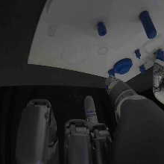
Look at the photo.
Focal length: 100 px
- point <135, 62> camera range: 11.8 inches
- point <94, 60> camera range: 10.3 inches
- point <54, 83> camera range: 12.6 inches
- point <36, 60> camera range: 8.4 inches
- point <162, 26> camera range: 6.6 inches
- point <53, 72> camera range: 10.5 inches
- point <118, 23> camera depth: 6.0 inches
